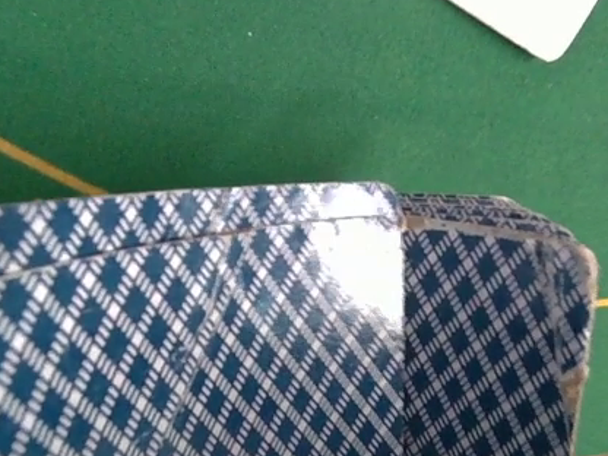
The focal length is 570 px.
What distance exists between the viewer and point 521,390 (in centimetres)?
6.1

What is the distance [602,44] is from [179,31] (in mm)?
74

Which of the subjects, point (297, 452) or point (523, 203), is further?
point (523, 203)

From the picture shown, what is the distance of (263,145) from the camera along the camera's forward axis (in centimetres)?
9.2

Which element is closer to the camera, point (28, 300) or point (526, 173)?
point (28, 300)

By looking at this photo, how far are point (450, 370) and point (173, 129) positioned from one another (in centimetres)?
5.4

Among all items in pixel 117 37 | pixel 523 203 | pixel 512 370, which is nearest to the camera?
pixel 512 370

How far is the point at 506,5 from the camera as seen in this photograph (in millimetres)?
95

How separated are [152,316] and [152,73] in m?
0.052

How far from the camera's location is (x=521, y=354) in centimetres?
6.1

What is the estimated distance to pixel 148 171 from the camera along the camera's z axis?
0.290 feet

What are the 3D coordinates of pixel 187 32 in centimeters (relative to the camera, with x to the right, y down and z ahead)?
(-1.7, -2.9, 8.6)

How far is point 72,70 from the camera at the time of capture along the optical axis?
83 mm

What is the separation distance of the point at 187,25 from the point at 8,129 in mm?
30

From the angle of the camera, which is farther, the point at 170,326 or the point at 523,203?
the point at 523,203

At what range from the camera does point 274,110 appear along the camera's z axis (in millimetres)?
91

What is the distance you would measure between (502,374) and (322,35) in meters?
0.058

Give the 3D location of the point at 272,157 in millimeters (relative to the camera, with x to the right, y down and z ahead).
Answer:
(-5, -11, 92)

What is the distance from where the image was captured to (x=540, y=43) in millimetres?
97

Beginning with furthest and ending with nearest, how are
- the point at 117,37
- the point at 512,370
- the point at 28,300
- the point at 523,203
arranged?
the point at 523,203
the point at 117,37
the point at 512,370
the point at 28,300

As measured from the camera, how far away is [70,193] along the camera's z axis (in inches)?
3.41

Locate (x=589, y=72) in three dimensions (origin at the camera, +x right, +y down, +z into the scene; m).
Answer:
(0.052, -0.028, 0.103)

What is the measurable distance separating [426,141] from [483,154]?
0.011m
